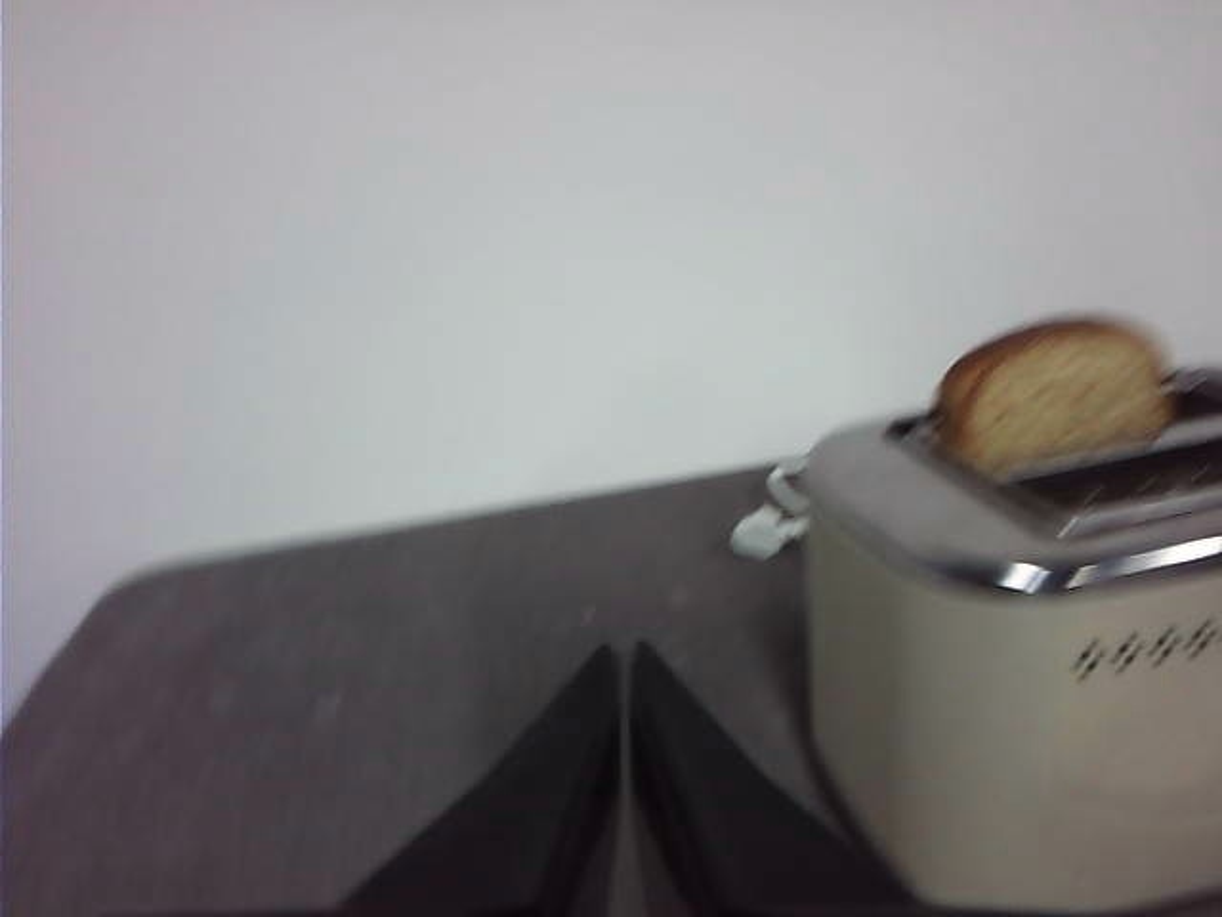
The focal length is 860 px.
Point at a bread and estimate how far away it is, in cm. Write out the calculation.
Pixel: (1054, 390)
Endpoints: (936, 420), (1164, 364)
Apparent span = √((1164 - 936)² + (420 - 364)²) = 235 px
Real span ≈ 9.9 cm
Depth = focal length × real span / apparent span = 860 × 9.9 / 235 = 36.2 cm
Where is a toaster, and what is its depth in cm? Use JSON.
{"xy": [1016, 631], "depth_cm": 28.0}
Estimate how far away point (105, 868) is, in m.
0.44
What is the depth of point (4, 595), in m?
0.72
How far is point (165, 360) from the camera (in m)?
0.68
